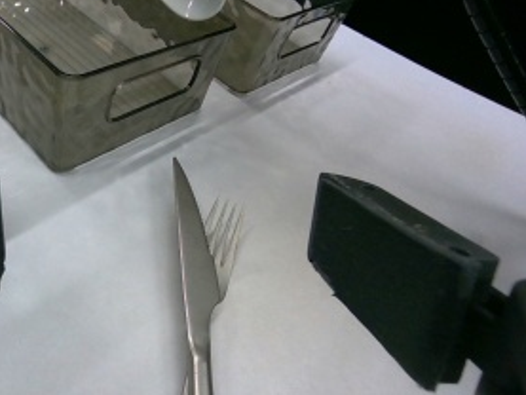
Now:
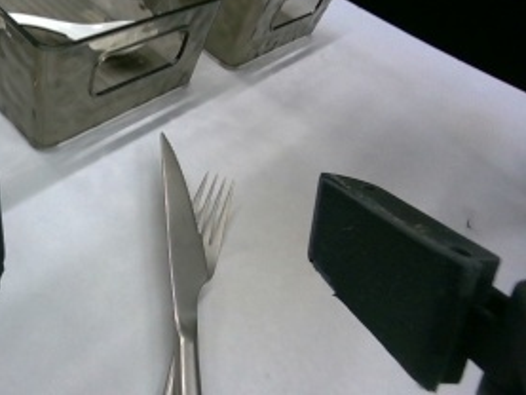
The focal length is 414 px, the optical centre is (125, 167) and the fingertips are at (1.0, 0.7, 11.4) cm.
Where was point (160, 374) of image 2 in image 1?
[173, 392]
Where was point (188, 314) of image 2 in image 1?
[201, 334]
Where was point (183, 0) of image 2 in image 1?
[194, 30]
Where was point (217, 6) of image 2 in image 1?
[227, 37]
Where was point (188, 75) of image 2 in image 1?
[200, 101]
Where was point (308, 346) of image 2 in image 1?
[320, 368]
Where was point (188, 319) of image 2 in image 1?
[202, 340]
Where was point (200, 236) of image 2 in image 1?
[211, 257]
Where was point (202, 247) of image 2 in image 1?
[213, 268]
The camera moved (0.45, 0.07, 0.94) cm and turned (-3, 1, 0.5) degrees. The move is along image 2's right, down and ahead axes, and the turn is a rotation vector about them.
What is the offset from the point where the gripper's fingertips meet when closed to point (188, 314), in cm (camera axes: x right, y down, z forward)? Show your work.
In image 1: (201, 334)
Lens distortion: small
Corrected for the turn = (201, 334) rotated by (3, -1, -0.5) degrees = (193, 308)
Shift in y = 308 - 314 = -6 px, too small to triangulate
Depth ≈ 19.3 cm
Right of the camera = (x - centre x) * depth / focal length = (188 - 125) * 19.3 / 414 = 2.9 cm
Down from the camera = (y - centre y) * depth / focal length = (314 - 167) * 19.3 / 414 = 6.9 cm
Offset = (right, down, depth) - fingertips = (2.9, 6.9, 19.3) - (1.0, 0.7, 11.4) = (1.9, 6.2, 7.9) cm
Would closing now pinch that exact spot? no
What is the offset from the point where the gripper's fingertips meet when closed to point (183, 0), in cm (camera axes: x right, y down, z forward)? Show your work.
In image 1: (194, 30)
Lens distortion: small
Corrected for the turn = (194, 30) rotated by (3, -1, -0.5) degrees = (187, 5)
Shift in y = 5 - 0 = 5 px, too small to triangulate
Depth ≈ 31.0 cm
Right of the camera = (x - centre x) * depth / focal length = (183 - 125) * 31.0 / 414 = 4.3 cm
Down from the camera = (y - centre y) * depth / focal length = (0 - 167) * 31.0 / 414 = -12.5 cm
Offset = (right, down, depth) - fingertips = (4.3, -12.5, 31.0) - (1.0, 0.7, 11.4) = (3.3, -13.2, 19.6) cm
Would closing now pinch that exact spot? no
